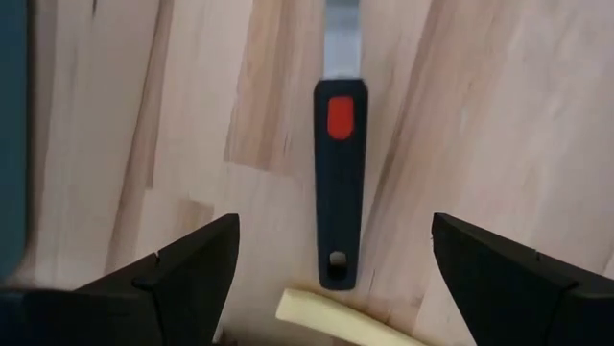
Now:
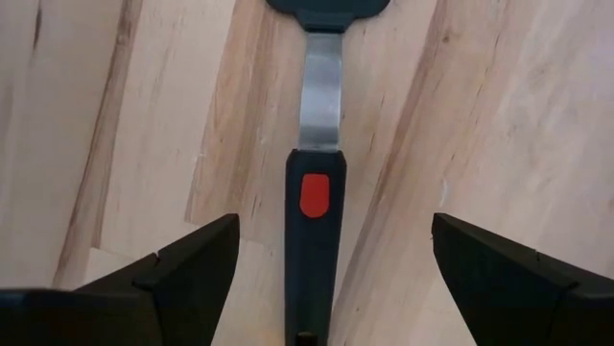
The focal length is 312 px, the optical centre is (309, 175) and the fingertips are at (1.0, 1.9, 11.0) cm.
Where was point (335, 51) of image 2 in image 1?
out of view
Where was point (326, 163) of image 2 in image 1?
[350, 88]
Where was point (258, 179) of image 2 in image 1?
[288, 119]
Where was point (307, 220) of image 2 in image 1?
[335, 142]
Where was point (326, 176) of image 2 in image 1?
[350, 97]
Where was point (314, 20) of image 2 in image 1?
out of view
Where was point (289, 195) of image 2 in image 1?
[317, 121]
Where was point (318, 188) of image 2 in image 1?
[344, 110]
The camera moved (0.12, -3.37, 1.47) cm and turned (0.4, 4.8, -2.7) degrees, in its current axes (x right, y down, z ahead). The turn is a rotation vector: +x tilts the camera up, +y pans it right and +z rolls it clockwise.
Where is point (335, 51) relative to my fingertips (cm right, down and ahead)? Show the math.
Match in image 1: out of view, so can't triangulate
Depth ≈ 14.4 cm
Right of the camera = (x - centre x) × depth / focal length = (335 - 309) × 14.4 / 312 = 1.2 cm
Down from the camera = (y - centre y) × depth / focal length = (51 - 175) × 14.4 / 312 = -5.7 cm
From the fingertips = (right, down, depth) - fingertips = (1.2, -5.7, 14.4) - (1.0, 1.9, 11.0) = (0.2, -7.6, 3.4) cm
Between the fingers? no
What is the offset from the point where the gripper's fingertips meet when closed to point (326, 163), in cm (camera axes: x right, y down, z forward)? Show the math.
Match in image 1: (350, 88)
Lens distortion: small
With the camera's turn undone = (350, 88) rotated by (-0.4, -4.8, 2.7) degrees = (328, 92)
Parallax in y = 92 - 163 = -71 px
Pixels from centre = 92 - 175 = -83 px
Depth = (focal length × move down - pixels from centre × move ahead) / parallax = (312 × (-3.37) - (-83) × 1.47) / (-71) = (-1051.44 - (-122.01)) / (-71) = -929.43 / (-71) = 13.1 cm
Right of the camera = (x - centre x) × depth / focal length = (326 - 309) × 13.1 / 312 = 0.7 cm
Down from the camera = (y - centre y) × depth / focal length = (163 - 175) × 13.1 / 312 = -0.5 cm
From the fingertips = (right, down, depth) - fingertips = (0.7, -0.5, 13.1) - (1.0, 1.9, 11.0) = (-0.3, -2.4, 2.1) cm
Between the fingers? no
